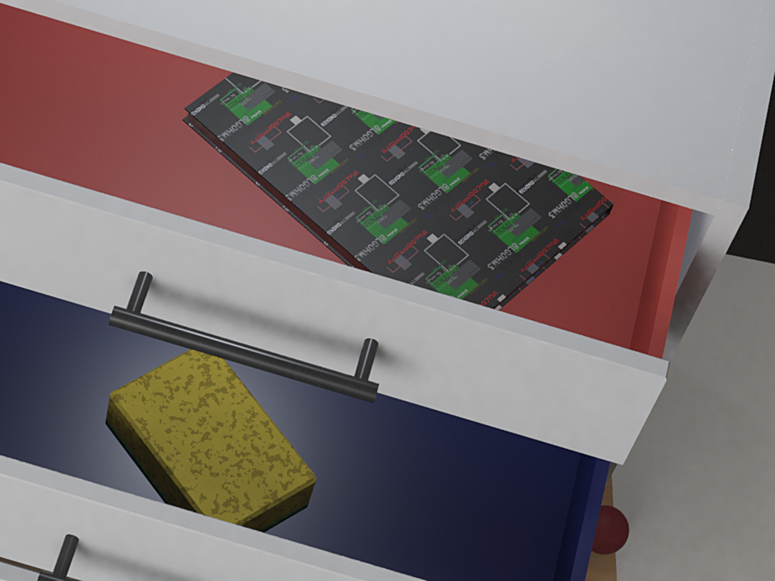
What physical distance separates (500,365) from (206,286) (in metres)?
0.162

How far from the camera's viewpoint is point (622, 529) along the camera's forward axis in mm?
1922

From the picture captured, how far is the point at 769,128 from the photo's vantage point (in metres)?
3.197

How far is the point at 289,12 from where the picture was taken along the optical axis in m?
1.432

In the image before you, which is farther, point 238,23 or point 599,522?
point 599,522

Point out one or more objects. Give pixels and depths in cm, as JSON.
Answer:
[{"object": "ball", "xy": [610, 531], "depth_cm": 191.7}, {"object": "sponge", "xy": [209, 443], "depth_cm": 149.2}]

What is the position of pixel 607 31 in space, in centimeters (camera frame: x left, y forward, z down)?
(-12.3, 146.5, -14.5)

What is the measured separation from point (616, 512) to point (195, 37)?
0.655m

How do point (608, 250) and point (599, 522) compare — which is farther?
point (599, 522)

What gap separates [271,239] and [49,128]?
143 millimetres

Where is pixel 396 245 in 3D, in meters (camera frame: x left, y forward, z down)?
(-0.005, 1.479, -0.025)

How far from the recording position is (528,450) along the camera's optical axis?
1.567 m

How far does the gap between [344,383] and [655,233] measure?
0.800ft

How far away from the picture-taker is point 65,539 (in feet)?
4.687

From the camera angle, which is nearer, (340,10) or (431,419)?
(340,10)

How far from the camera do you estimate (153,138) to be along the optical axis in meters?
1.505

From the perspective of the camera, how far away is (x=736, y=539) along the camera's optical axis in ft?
6.473

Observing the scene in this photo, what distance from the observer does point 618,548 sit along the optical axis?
192.8cm
